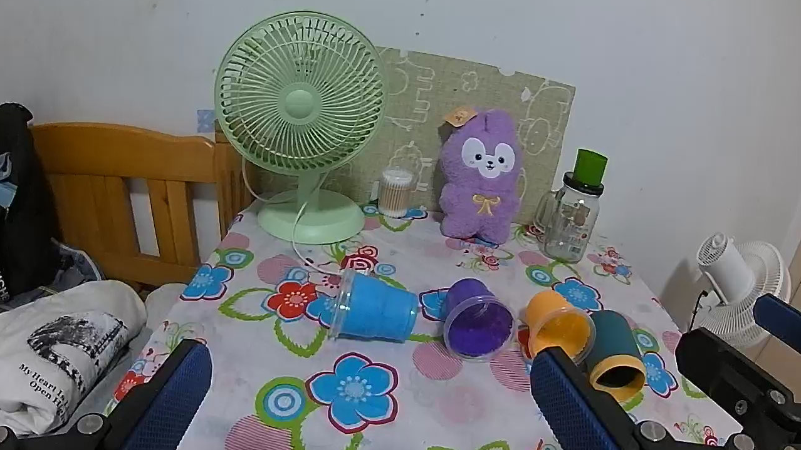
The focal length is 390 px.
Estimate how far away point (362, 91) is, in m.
0.447
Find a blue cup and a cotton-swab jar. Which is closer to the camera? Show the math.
Blue cup: pixel (373, 307), depth: about 37.4 cm
Cotton-swab jar: pixel (395, 193), depth: about 66.3 cm
Depths: 37.4 < 66.3
Closer to the camera: blue cup
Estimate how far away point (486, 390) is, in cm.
35.0
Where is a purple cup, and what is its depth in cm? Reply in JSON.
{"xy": [475, 318], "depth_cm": 41.4}
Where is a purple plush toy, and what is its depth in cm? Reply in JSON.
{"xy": [481, 174], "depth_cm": 59.4}
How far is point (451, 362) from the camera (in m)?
0.383
